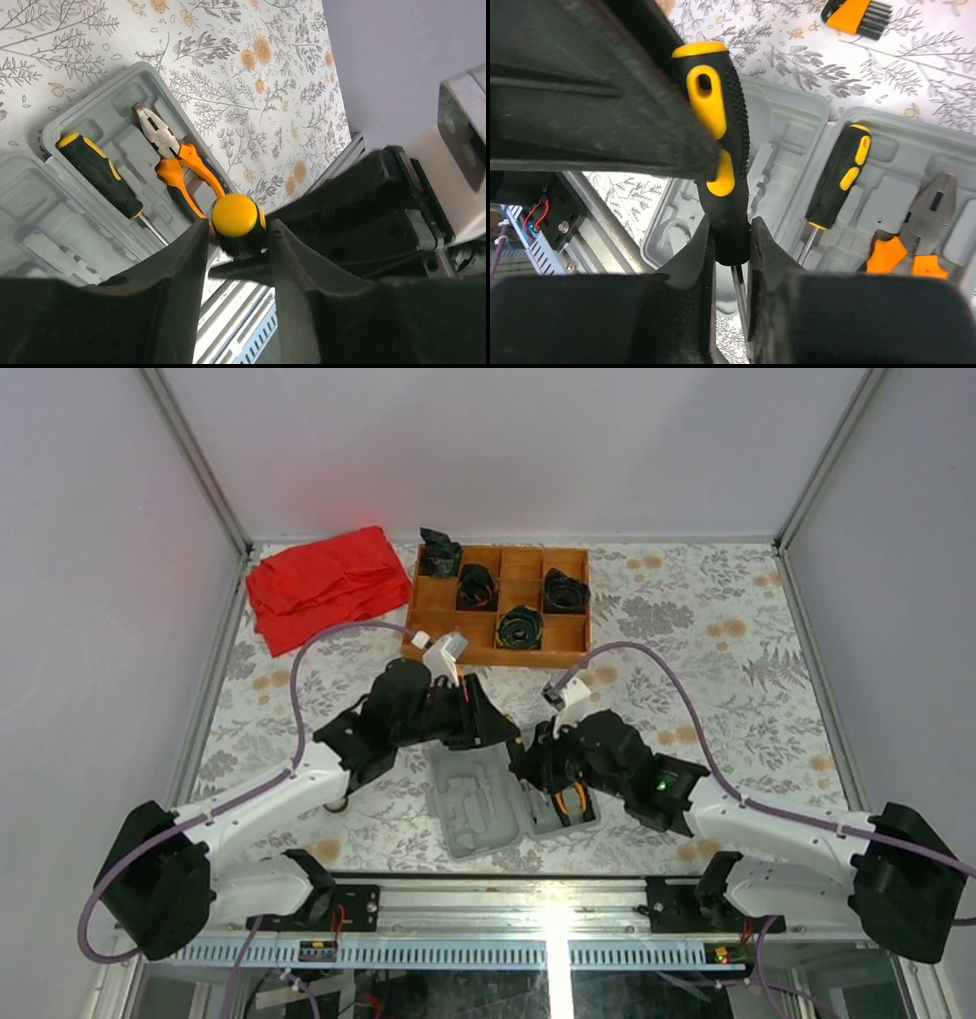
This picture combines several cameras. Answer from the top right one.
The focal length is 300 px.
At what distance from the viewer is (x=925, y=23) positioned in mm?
237

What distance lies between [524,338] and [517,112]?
0.243 feet

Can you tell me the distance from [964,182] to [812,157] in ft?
0.345

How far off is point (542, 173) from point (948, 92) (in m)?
0.443

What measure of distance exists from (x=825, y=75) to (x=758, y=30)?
0.092 m

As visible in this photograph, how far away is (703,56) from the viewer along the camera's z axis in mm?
87

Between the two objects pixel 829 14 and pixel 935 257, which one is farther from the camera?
pixel 829 14

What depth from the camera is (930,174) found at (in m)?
0.211

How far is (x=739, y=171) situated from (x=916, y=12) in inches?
9.60

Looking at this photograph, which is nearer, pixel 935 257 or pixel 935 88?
pixel 935 257

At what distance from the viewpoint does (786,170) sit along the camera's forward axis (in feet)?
0.848

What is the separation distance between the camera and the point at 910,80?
0.771 feet

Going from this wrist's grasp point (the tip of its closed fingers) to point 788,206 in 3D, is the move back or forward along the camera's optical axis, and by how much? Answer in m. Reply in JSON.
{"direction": "forward", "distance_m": 0.088}

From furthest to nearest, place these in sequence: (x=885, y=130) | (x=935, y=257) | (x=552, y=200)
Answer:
1. (x=552, y=200)
2. (x=885, y=130)
3. (x=935, y=257)

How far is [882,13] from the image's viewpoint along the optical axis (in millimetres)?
251

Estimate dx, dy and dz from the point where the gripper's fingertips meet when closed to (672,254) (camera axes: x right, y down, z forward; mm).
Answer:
(-61, 50, 143)

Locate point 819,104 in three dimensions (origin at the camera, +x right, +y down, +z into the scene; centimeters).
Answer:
(6.8, -6.6, 24.1)

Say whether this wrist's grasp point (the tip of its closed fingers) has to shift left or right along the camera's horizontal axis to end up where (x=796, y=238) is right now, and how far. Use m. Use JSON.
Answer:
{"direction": "right", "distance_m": 0.048}

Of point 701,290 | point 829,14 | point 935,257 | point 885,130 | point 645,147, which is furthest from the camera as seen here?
point 829,14

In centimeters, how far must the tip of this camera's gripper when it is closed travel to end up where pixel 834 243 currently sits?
11.3

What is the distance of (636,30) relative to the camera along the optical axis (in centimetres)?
10.3

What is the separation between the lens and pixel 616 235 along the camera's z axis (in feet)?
1.116

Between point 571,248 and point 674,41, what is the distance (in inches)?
13.58

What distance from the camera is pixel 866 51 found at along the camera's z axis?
25.3 cm

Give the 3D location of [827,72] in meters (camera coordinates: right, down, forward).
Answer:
(0.082, -0.102, 0.265)

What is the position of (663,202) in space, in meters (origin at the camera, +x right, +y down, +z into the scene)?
(-0.071, 0.017, 0.295)
